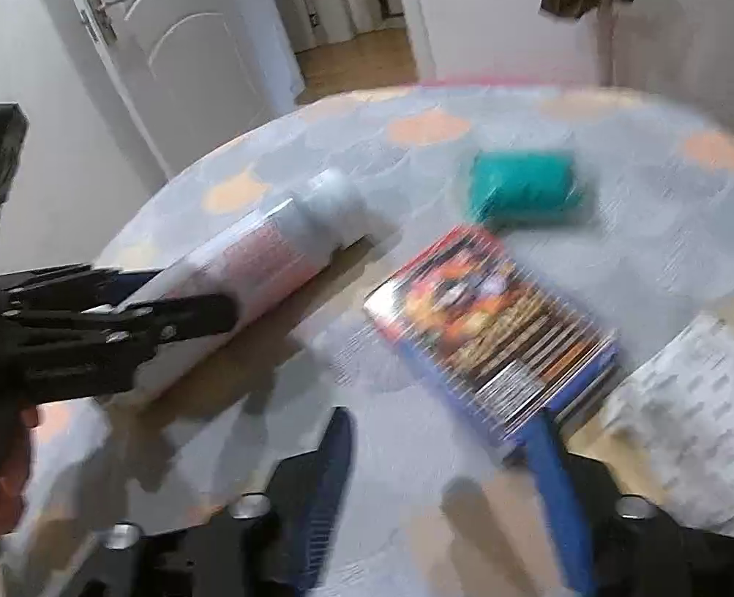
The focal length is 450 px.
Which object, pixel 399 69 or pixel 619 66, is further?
pixel 399 69

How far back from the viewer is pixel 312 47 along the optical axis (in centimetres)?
285.9

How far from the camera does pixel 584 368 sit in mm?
141

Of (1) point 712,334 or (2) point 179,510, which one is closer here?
(1) point 712,334

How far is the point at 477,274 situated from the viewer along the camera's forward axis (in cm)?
17.7

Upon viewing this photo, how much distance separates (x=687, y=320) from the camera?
0.149m

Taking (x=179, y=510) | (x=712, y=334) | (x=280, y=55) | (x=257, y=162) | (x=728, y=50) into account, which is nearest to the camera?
(x=712, y=334)

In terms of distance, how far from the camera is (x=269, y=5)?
190.5 cm

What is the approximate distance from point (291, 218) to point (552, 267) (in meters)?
0.124

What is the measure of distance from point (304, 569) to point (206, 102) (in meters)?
1.803

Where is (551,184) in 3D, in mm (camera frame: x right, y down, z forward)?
(84, -53, 191)

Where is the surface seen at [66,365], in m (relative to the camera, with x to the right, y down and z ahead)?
(-0.102, 0.021, 0.125)

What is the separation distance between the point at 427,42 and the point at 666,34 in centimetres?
90.7

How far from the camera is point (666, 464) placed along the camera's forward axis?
12.3 cm

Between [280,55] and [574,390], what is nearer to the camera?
[574,390]

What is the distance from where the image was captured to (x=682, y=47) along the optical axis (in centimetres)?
113.9

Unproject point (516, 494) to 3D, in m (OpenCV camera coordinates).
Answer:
(0.050, 0.068, 0.139)

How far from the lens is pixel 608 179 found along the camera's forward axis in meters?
0.210

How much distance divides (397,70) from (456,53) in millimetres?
728

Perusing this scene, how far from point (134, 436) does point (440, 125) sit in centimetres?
26.6

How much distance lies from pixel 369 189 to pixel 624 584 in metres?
0.243

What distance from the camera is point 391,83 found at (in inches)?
81.29

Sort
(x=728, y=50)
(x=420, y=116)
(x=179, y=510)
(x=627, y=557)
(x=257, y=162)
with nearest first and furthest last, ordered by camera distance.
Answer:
(x=627, y=557) → (x=179, y=510) → (x=420, y=116) → (x=257, y=162) → (x=728, y=50)
